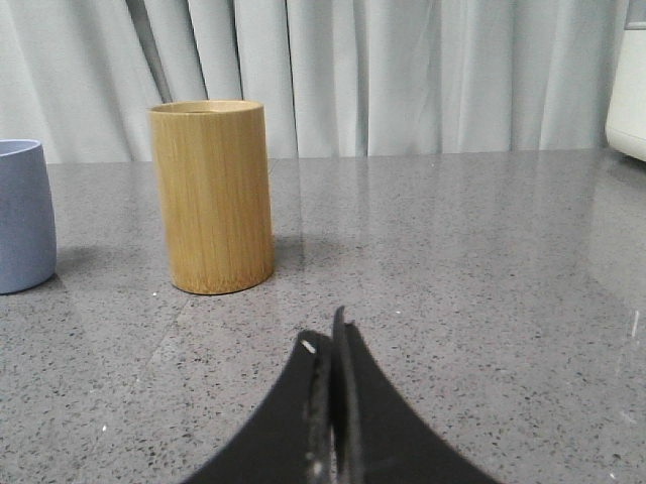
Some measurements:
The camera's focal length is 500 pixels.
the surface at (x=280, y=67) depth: 722 mm.
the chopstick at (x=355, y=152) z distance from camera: Not in this picture.
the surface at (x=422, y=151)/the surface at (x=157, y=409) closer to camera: The surface at (x=157, y=409).
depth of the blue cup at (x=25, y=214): 364 mm.
